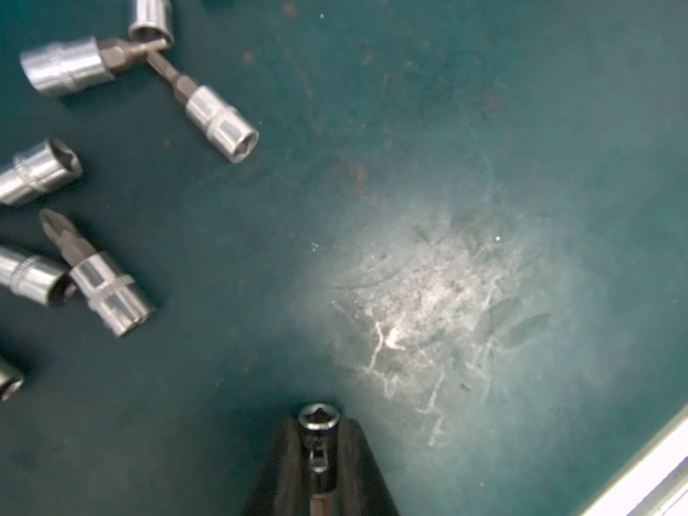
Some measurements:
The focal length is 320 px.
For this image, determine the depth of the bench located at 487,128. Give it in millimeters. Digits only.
100

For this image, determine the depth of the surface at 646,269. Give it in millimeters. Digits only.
110

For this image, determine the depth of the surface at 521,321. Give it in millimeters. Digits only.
103

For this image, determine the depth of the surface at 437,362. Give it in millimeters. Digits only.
99

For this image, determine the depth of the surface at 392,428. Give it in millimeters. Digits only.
97

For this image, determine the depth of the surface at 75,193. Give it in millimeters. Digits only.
81

